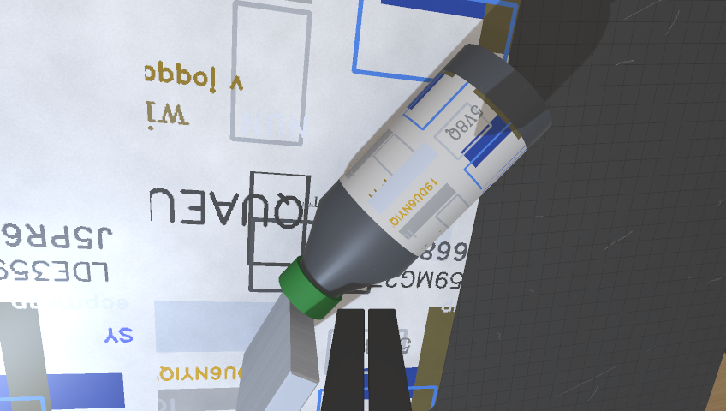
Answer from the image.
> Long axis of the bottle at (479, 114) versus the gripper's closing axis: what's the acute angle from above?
Approx. 46°
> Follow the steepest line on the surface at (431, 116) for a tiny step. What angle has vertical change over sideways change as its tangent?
Approx. 53°
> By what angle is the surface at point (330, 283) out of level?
Approx. 26°
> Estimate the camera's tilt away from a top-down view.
Approx. 22°
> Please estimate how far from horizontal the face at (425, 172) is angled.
Approx. 21°
